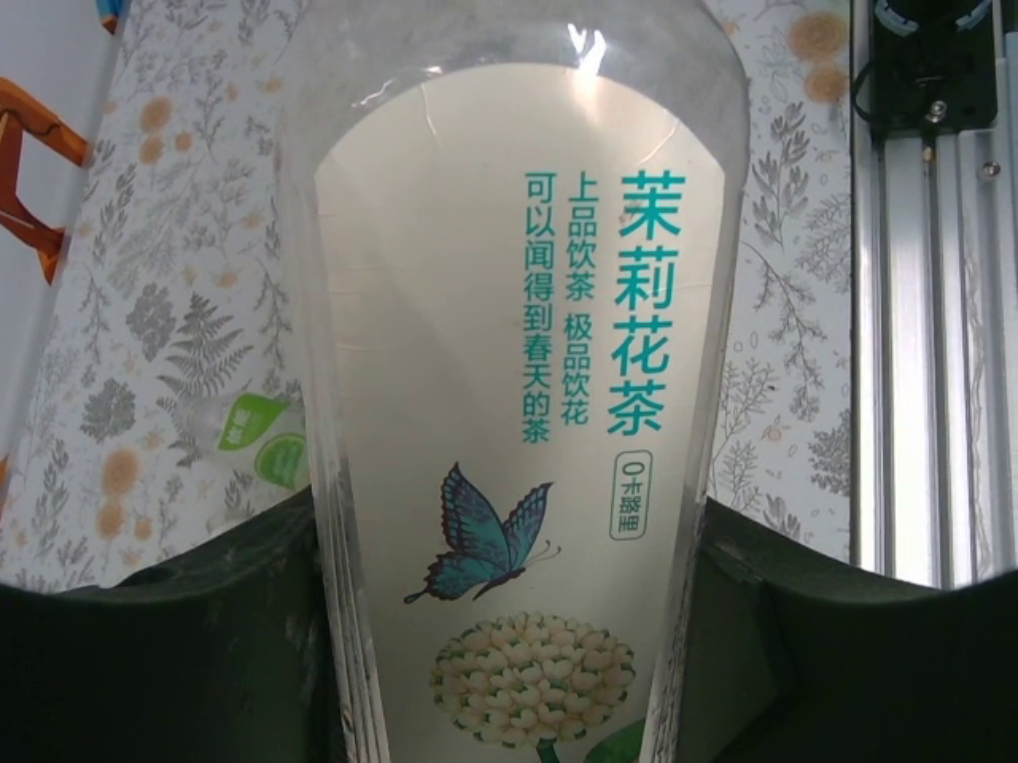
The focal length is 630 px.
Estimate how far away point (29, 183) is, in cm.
62.6
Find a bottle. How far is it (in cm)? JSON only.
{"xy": [248, 433], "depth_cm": 44.6}
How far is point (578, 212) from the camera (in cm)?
6.4
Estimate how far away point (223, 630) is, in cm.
6.3
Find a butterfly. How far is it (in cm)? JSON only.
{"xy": [489, 552], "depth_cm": 7.8}
